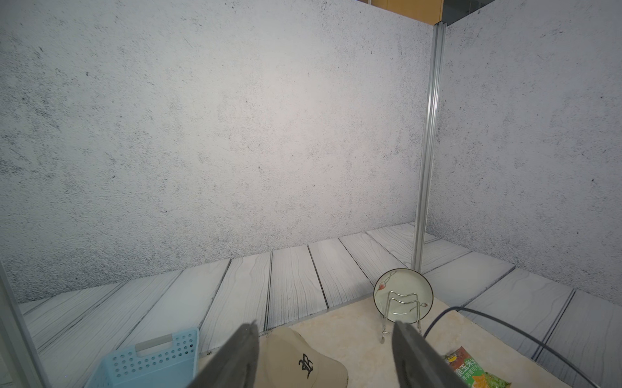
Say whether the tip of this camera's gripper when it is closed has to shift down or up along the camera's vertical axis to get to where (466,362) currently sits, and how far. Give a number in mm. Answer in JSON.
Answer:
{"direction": "down", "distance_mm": 303}

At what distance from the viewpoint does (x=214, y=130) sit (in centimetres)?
56.7

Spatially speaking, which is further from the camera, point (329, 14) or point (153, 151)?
point (329, 14)

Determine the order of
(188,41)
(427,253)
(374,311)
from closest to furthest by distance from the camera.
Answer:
(188,41) → (374,311) → (427,253)

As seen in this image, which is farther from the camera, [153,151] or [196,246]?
[196,246]

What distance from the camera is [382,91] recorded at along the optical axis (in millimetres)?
748

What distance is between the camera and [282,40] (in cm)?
58.2

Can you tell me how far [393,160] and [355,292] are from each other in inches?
19.52

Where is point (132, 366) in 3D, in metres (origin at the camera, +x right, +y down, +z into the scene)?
(-0.439, 0.355, 0.511)

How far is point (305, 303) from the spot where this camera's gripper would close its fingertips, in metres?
0.707

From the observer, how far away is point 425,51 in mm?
784

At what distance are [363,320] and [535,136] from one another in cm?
69.4

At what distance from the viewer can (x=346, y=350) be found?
23.74 inches

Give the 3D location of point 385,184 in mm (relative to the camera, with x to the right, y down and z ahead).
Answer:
(260, -77, 841)

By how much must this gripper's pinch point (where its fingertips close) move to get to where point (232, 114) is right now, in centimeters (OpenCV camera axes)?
(-22.8, -27.5, 47.8)

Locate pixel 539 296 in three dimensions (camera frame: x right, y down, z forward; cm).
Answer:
(60.2, 23.1, 59.1)

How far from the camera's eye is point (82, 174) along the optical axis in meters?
0.490

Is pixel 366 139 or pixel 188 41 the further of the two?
pixel 366 139

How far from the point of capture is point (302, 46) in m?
0.605

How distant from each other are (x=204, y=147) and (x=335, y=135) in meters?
0.390

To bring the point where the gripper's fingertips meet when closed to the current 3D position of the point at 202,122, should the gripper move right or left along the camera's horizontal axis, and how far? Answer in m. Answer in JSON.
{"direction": "left", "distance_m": 0.295}

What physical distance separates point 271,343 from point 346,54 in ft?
2.550

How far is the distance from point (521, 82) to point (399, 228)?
1.831 ft

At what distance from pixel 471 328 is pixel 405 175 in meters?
0.524

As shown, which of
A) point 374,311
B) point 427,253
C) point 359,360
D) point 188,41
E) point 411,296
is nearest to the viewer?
point 188,41

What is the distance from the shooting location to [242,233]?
661 mm

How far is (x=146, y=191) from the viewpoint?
0.542 metres
